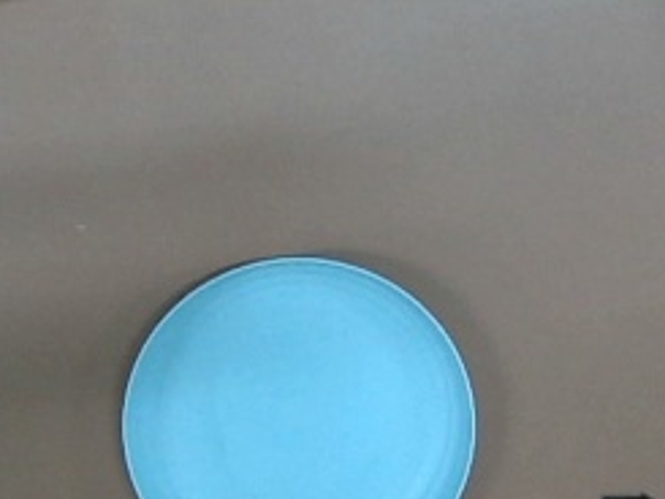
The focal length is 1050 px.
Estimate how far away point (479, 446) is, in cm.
61.8
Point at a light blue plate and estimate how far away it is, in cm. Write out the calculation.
Location: (297, 424)
Edge pixels: (123, 427), (476, 427)
Apparent size = 476 - 123 = 353 px
Actual size: about 20.2 cm
Distance from the camera = focal length * actual size / apparent size = 1050 * 20.2 / 353 = 60.1 cm
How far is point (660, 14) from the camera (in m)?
0.59
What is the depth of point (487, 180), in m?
0.60
